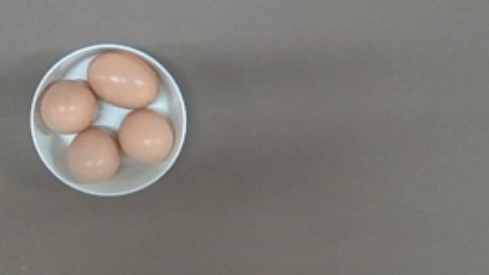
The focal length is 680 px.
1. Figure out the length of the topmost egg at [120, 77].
Around 0.058 metres.
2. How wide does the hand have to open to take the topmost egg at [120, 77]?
Around 0.039 metres.
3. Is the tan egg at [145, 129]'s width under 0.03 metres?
No.
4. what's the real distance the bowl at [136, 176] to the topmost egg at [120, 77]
Around 0.080 metres.
